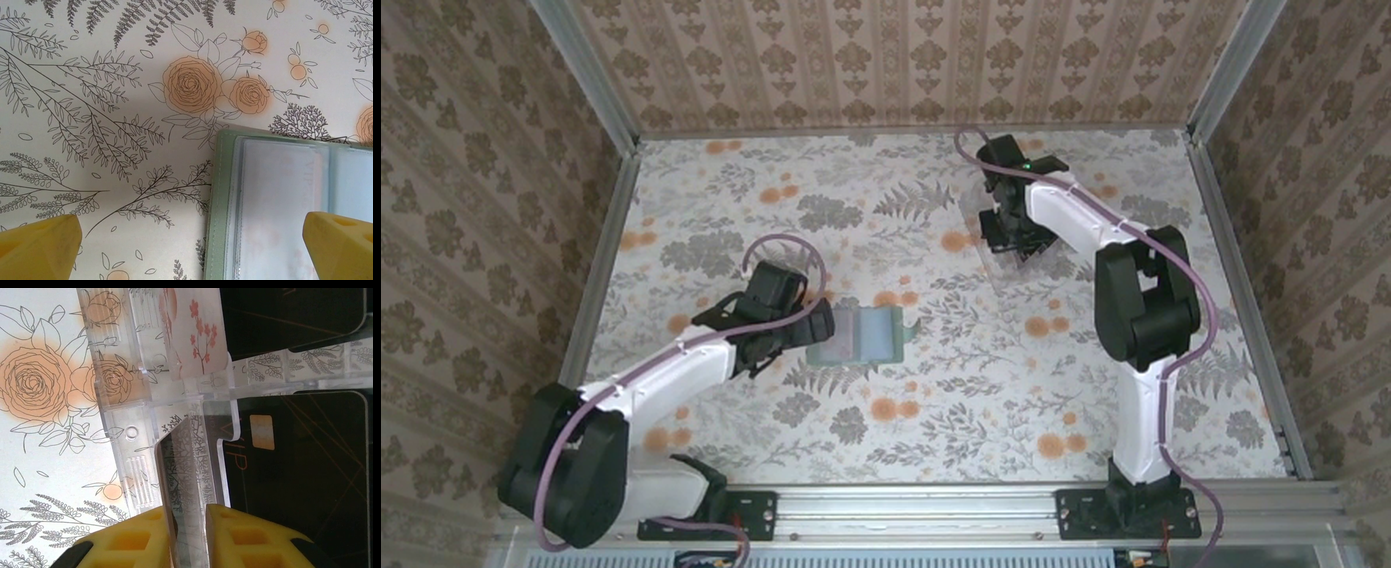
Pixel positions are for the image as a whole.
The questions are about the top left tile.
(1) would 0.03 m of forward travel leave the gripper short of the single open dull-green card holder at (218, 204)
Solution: yes
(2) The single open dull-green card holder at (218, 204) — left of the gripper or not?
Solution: no
